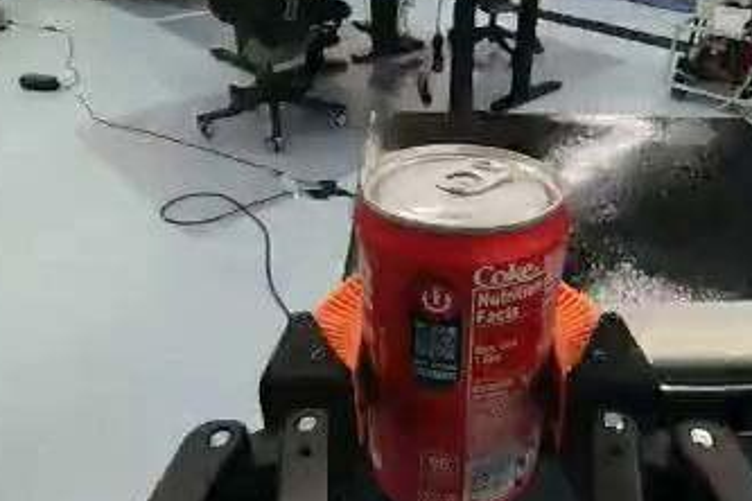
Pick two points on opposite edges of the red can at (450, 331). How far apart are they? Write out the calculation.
Actual span: about 5.3 cm
Opposite edges: (364, 331), (552, 331)
Span in the image = 552 - 364 = 188 px
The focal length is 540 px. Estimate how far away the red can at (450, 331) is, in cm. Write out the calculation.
Depth = focal length * actual span / span in the image = 540 * 5.3 / 188 = 15.2 cm
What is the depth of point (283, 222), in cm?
179.0
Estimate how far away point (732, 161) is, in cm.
58.9
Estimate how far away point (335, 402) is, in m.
0.133
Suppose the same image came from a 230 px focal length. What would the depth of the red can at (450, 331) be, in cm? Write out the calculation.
Depth = focal length * actual span / span in the image = 230 * 5.3 / 188 = 6.5 cm
